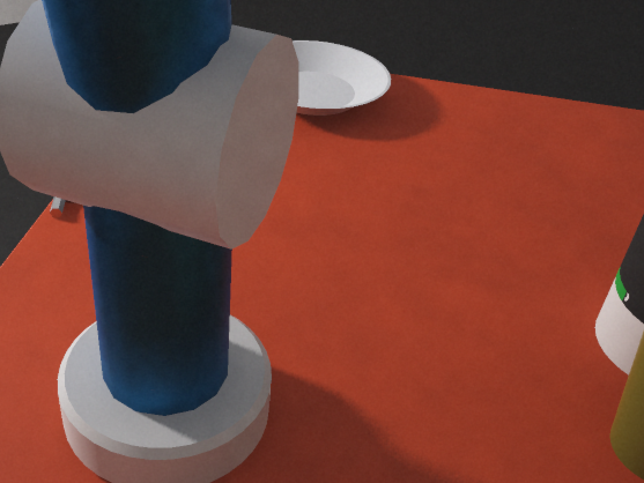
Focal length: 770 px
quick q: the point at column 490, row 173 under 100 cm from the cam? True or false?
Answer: true
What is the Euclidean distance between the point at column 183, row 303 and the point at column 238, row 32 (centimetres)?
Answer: The distance from the point at column 183, row 303 to the point at column 238, row 32 is 12 cm.
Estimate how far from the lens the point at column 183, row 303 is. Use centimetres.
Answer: The distance between the lens and the point at column 183, row 303 is 34 cm.
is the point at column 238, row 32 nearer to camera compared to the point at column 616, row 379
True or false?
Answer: true
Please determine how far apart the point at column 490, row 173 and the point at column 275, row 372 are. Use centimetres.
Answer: The real-world distance between the point at column 490, row 173 and the point at column 275, row 372 is approximately 30 cm.
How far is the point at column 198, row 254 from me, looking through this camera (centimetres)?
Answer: Seen from the camera, the point at column 198, row 254 lies at a depth of 33 cm.
